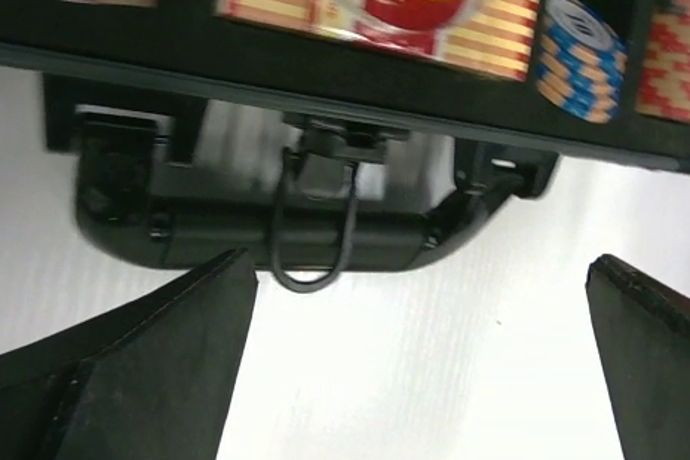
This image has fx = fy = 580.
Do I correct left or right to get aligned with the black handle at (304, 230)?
Left.
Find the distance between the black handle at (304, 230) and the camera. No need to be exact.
8 in.
